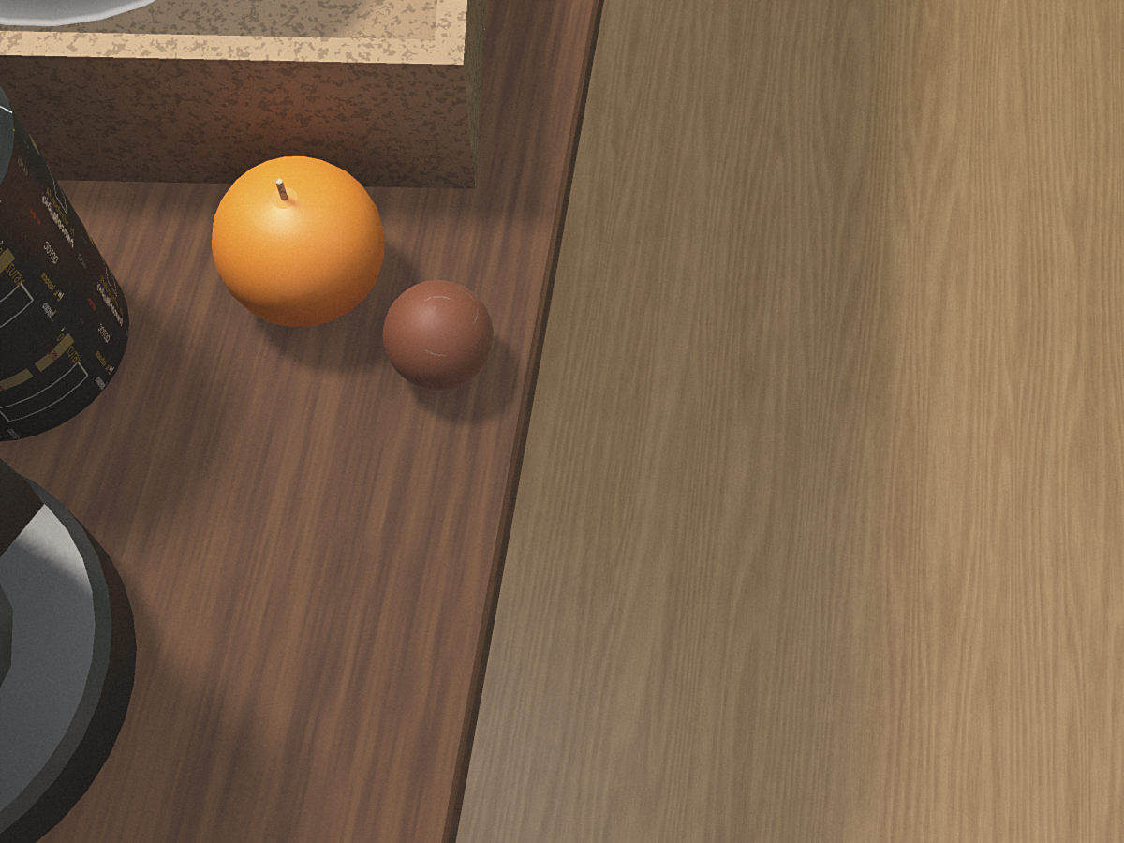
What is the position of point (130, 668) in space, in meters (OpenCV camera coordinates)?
(-0.143, 0.082, 0.435)

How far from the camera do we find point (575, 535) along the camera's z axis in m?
1.10

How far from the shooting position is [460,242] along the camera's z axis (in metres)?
0.51

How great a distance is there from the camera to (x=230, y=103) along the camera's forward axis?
18.83 inches

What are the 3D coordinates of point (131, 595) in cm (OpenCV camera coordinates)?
(-14.9, 6.0, 45.4)

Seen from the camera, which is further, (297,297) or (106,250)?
(106,250)

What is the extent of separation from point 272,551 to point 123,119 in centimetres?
17.2

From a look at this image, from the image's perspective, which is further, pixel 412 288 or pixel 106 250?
pixel 106 250

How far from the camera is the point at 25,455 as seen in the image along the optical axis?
0.48 meters

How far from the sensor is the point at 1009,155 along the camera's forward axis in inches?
49.81

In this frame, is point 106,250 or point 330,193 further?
point 106,250

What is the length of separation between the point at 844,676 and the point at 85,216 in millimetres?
735

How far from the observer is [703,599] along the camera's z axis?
3.544 ft

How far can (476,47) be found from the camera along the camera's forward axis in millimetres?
513

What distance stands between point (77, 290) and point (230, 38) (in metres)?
0.10

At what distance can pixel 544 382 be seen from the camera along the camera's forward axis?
3.813 ft

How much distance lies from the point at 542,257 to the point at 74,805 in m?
0.26

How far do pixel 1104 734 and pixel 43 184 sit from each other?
918 millimetres

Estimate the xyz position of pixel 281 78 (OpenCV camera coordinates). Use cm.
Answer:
(-9.9, -12.1, 46.5)

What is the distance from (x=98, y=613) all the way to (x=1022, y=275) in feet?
3.27

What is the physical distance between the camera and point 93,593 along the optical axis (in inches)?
16.46
